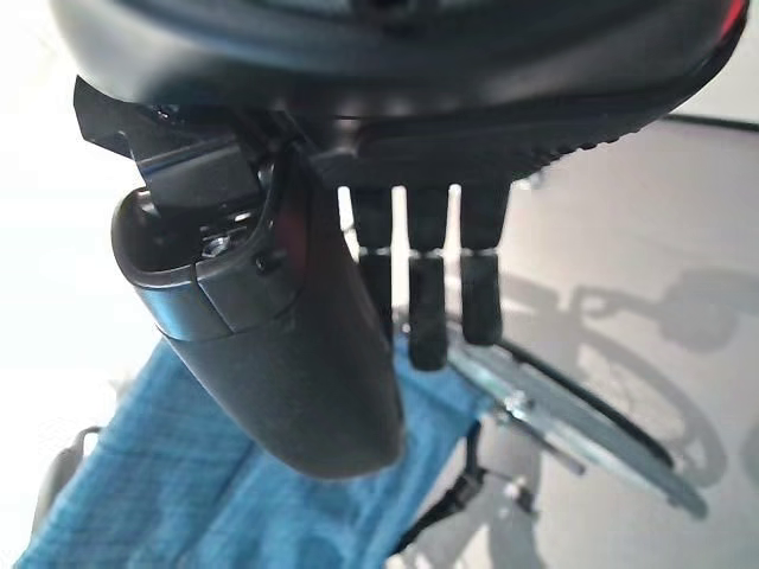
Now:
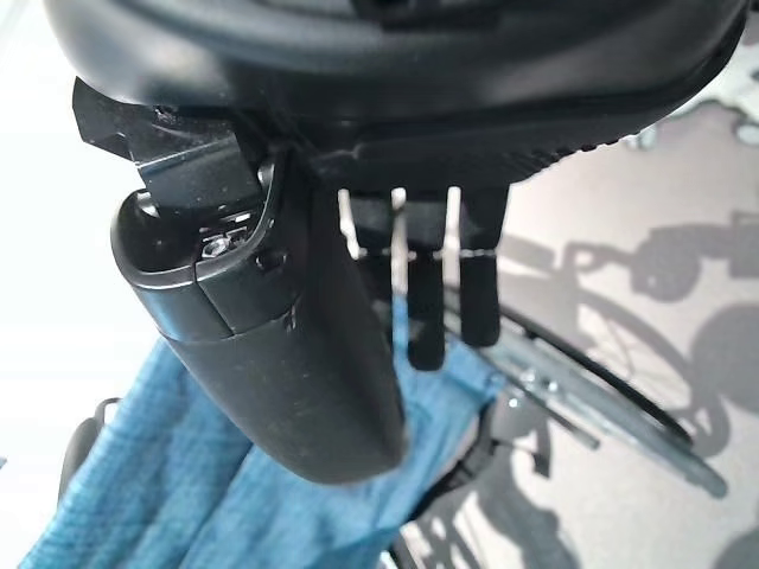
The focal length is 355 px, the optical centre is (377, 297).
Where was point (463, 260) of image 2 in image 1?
on the gripper
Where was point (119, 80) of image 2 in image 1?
on the gripper
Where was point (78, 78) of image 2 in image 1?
on the gripper
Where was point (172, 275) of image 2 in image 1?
on the gripper
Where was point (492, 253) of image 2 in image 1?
on the gripper
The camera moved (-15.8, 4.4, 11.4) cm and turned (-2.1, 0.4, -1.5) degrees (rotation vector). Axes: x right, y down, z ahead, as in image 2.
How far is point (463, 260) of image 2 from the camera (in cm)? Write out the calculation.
Match in image 1: it moves with the camera, so can't triangulate
Depth ≈ 13.7 cm
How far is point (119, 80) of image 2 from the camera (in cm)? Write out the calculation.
Match in image 1: it moves with the camera, so can't triangulate
Depth ≈ 4.6 cm
